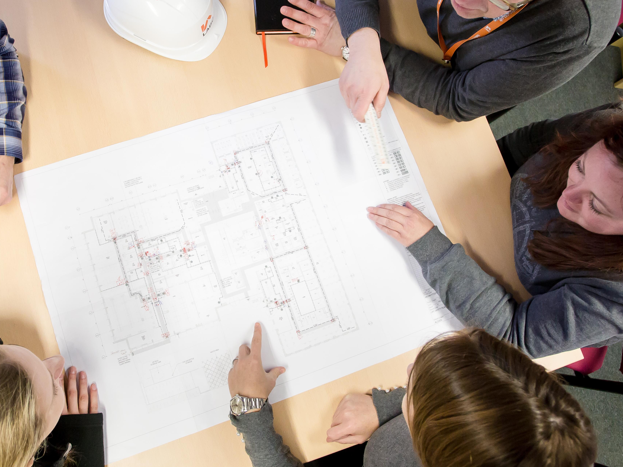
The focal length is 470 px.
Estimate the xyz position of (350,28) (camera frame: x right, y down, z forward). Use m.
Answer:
(0.08, -0.46, 1.05)

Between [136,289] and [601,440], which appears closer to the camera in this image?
[136,289]

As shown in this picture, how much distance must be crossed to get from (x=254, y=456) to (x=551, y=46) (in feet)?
3.18

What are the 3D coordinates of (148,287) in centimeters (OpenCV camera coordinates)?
(-34, 11, 95)

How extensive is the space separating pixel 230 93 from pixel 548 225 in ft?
2.40

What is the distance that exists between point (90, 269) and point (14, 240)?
0.17m

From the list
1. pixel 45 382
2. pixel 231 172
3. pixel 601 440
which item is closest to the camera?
pixel 45 382

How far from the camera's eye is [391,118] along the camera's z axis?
3.63 ft

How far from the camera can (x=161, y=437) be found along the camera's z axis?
90 cm

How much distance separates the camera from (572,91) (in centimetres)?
207

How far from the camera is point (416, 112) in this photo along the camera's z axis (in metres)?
1.12

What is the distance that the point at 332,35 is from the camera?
1081mm

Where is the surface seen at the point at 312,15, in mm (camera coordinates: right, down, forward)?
(0, -516, 1084)

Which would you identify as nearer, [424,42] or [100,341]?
[100,341]

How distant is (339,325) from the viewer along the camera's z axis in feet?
3.30

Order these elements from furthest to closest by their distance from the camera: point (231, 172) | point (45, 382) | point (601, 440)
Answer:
1. point (601, 440)
2. point (231, 172)
3. point (45, 382)

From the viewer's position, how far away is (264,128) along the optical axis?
1040 millimetres

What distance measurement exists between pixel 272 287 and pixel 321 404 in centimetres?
25

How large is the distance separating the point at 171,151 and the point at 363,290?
1.68 ft

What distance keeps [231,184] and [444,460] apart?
631 millimetres

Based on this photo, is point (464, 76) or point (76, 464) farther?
point (464, 76)

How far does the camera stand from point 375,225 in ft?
3.42

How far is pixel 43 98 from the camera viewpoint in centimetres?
97
